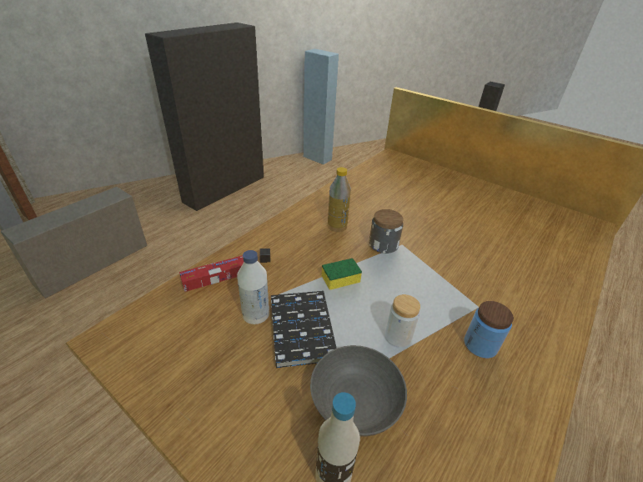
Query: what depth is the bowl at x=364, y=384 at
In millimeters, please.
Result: 755mm
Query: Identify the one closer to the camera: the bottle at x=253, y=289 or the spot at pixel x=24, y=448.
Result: the bottle at x=253, y=289
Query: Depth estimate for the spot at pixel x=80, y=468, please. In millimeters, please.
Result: 1326mm
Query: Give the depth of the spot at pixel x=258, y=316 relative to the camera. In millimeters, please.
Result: 855mm
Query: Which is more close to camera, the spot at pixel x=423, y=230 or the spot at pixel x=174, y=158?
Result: the spot at pixel x=423, y=230
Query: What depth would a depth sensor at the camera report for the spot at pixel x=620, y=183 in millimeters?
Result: 1208mm
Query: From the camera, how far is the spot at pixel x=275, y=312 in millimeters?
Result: 875mm
